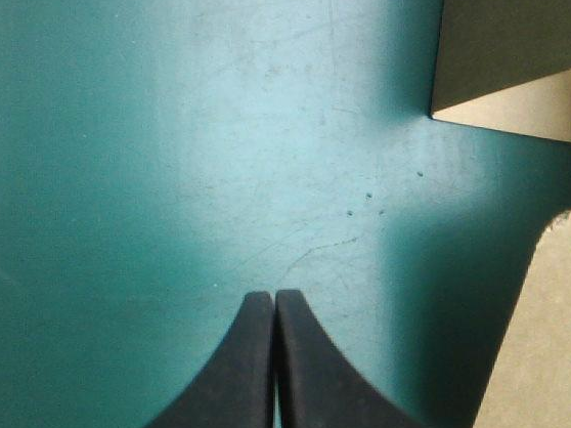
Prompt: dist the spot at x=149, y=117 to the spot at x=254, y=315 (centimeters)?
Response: 16.0 cm

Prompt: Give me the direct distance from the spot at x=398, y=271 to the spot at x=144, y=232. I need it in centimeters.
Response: 13.0 cm

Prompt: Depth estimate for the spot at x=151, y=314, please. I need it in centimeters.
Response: 23.8 cm

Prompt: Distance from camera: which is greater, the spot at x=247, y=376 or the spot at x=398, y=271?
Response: The spot at x=398, y=271

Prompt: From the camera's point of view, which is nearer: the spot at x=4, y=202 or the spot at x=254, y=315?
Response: The spot at x=254, y=315

